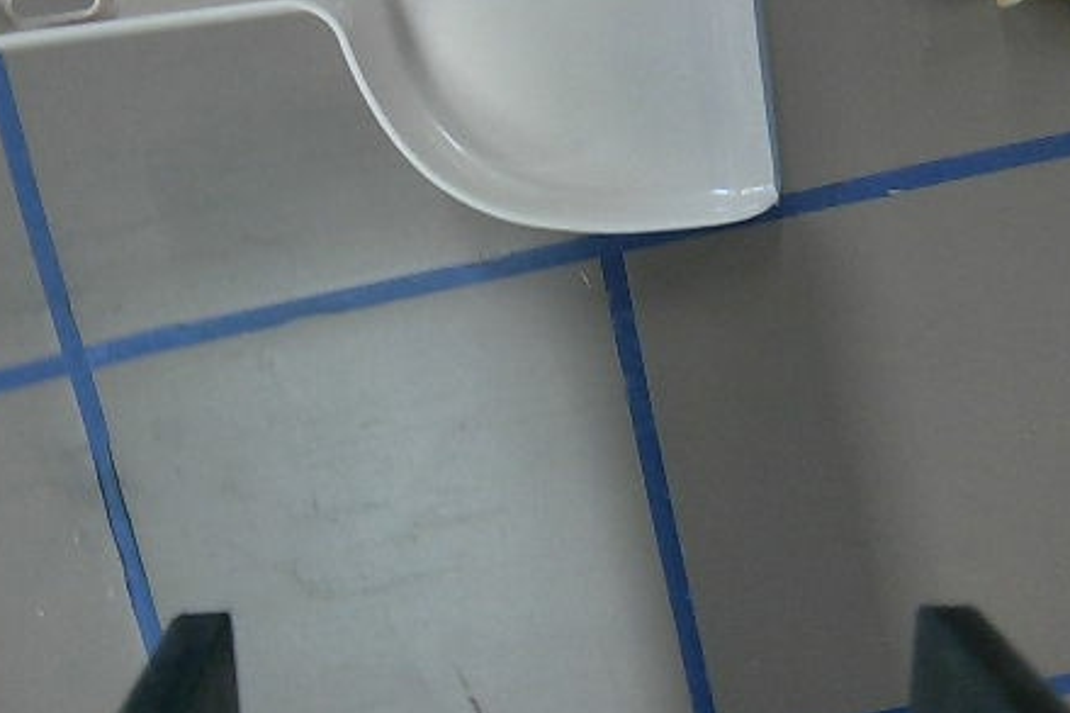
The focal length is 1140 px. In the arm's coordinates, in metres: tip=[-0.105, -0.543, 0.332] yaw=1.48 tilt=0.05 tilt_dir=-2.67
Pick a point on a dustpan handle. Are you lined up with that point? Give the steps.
Dustpan handle: at (15, 1)
Spot straight below the gripper: (555, 300)
Offset right in the picture ≈ -0.186 m
Offset up in the picture ≈ 0.119 m
Picture right, in the arm's axes = (cos(yaw), sin(yaw)) = (cos(1.48), sin(1.48)) = (0.091, 0.996)
Picture up, in the arm's axes = (-sin(yaw), cos(yaw)) = (-0.996, 0.091)
Move = offset right × picture right + offset up × picture up = -0.186 × (0.091, 0.996) + 0.119 × (-0.996, 0.091) = (-0.135, -0.174) m
Target = tip + move = (-0.105, -0.543) + (-0.135, -0.174) = (-0.240, -0.717) m
Length of the move = √((-0.135)² + (-0.174)²) = 0.220 m
Lined up (within 0.02 m)? 0.220 ≥ 0.02, so no
